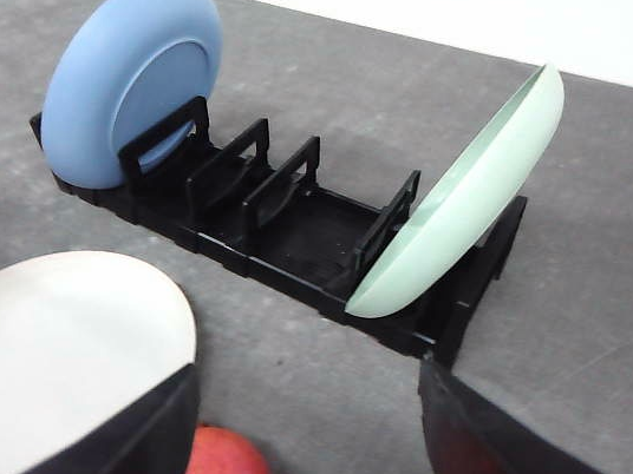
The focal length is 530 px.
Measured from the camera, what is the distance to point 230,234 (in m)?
0.451

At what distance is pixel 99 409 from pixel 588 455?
1.033 feet

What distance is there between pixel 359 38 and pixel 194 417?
0.709 meters

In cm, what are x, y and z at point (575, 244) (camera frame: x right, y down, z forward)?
(22.2, 0.7, 46.4)

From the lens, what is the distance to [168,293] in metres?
0.397

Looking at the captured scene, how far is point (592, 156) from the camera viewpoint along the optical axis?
1.818 ft

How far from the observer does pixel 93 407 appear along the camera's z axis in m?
0.354

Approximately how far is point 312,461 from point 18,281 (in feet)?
0.872

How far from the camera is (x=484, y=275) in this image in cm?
33.5

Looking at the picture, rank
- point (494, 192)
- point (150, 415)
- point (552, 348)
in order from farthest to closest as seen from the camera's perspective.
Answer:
point (552, 348) > point (494, 192) > point (150, 415)

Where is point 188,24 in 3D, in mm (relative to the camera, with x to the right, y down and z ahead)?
(-97, -161, 409)

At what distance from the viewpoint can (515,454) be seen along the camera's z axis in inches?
3.28

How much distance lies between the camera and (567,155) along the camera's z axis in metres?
0.556

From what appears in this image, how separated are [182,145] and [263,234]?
0.144 meters

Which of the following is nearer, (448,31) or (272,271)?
(272,271)

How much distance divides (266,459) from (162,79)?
0.291 meters

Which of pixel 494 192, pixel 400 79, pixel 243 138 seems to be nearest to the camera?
pixel 494 192

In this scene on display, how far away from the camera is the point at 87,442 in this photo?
86 mm

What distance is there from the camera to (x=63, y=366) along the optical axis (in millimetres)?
377

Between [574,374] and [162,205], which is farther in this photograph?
[162,205]

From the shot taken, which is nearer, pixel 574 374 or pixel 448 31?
pixel 574 374

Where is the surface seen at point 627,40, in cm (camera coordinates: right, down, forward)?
(35.9, -22.6, 62.9)

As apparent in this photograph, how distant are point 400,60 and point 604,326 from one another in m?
0.432
